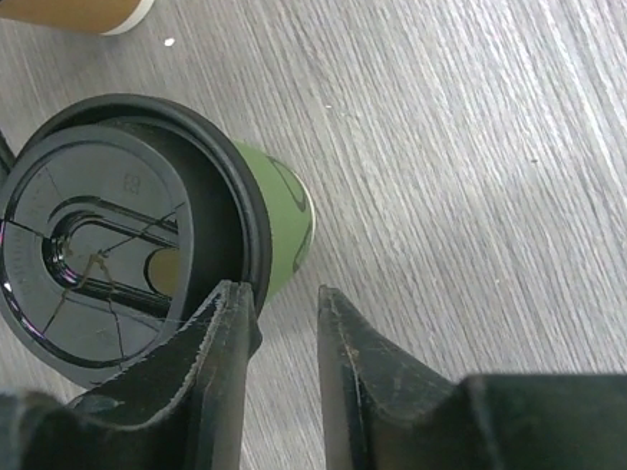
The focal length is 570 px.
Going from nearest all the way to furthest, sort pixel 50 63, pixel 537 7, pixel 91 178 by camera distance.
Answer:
pixel 91 178
pixel 537 7
pixel 50 63

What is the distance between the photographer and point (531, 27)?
0.722 feet

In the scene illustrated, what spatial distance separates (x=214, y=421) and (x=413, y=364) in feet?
0.109

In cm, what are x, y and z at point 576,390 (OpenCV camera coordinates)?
(1.6, 1.0, 3.6)

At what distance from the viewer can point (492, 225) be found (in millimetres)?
230

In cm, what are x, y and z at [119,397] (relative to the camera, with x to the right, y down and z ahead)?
(-2.6, 2.2, 7.6)

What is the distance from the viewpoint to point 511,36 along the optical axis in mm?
223

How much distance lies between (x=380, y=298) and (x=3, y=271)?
0.491ft

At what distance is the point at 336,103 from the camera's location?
0.250 meters

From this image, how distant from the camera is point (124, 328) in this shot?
0.492ft

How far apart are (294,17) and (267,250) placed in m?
0.147

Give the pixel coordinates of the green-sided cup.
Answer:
[271, 207]

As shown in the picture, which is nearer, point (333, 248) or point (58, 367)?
point (58, 367)

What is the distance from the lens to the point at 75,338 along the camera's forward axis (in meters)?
0.155

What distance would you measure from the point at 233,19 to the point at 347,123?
77mm

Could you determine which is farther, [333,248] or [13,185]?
[333,248]

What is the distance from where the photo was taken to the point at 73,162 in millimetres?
146

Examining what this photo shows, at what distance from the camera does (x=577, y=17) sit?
214 mm
